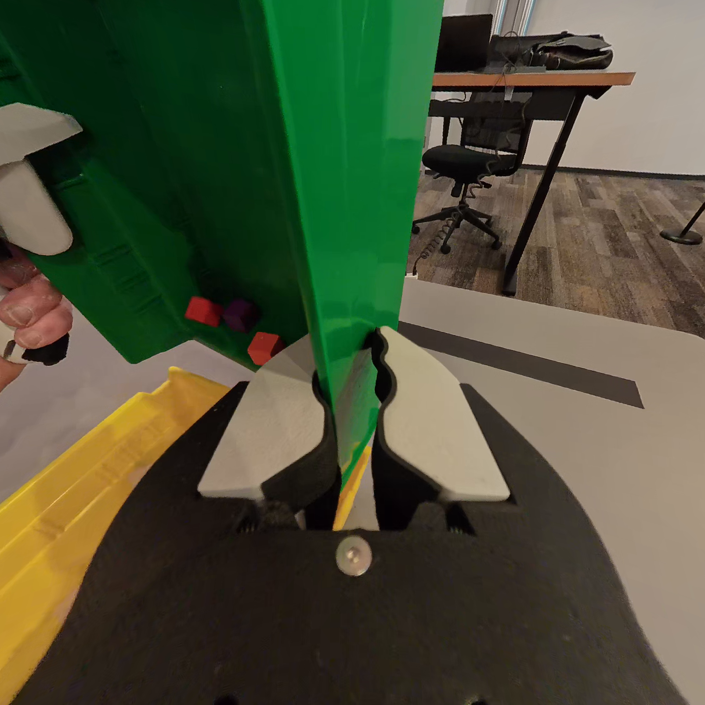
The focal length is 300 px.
How far away does the point at x=419, y=457 sit from the point where this was shot? Answer in a sentence. In this image, the depth of the point at x=419, y=457 is roughly 7 centimeters.
Report the point-to-point distance between the point at x=700, y=26 and the point at x=632, y=5. Answer in a sentence. Going straight from the point at x=700, y=26 to the point at x=632, y=5 covers 59 centimeters.
distance from the point at x=165, y=334 to the point at x=249, y=597? Answer in a sentence. The distance of the point at x=165, y=334 from the point at x=249, y=597 is about 24 centimeters.
Give an estimate of the distance between the point at x=220, y=524 and the point at x=419, y=457. Answer in a sentence. The distance from the point at x=220, y=524 to the point at x=419, y=457 is 4 centimeters.
Say the depth of the point at x=220, y=524. Answer in a sentence. The camera sees the point at x=220, y=524 at a depth of 6 centimeters.
Tell me how far into the scene the point at x=165, y=334 sits, measured from the camera. Answer in a sentence. The camera's distance to the point at x=165, y=334 comes out to 24 centimeters.
3 centimeters: is the point at x=249, y=597 farther than that from the camera? Return a boolean. True
